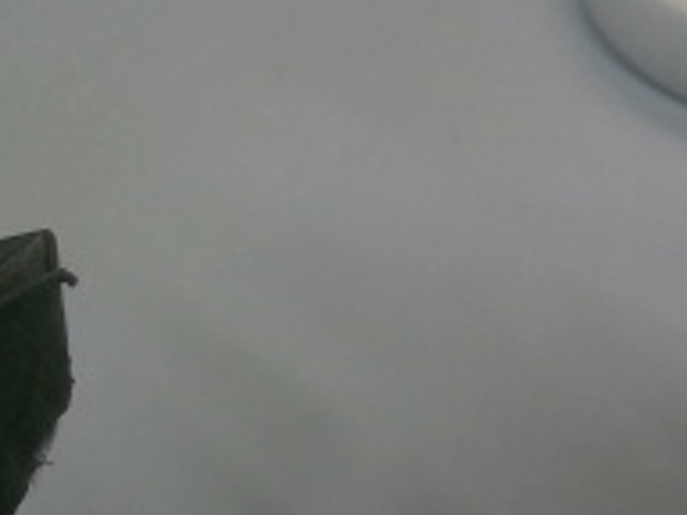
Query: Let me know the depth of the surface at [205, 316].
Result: 18.3 cm
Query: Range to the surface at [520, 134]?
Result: 20.9 cm
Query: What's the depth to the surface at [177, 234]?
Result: 19.8 cm
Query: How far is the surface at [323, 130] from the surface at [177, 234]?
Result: 5.0 cm
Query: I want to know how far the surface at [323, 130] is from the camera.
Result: 21.5 cm
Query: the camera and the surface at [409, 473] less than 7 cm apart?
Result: no
